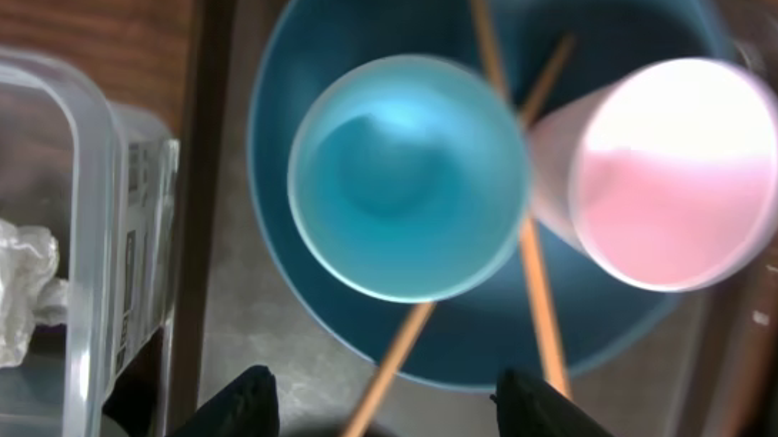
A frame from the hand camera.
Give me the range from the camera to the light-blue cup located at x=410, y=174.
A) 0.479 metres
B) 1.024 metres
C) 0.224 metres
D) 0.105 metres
C)
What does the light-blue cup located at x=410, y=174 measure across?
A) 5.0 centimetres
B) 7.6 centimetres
B)
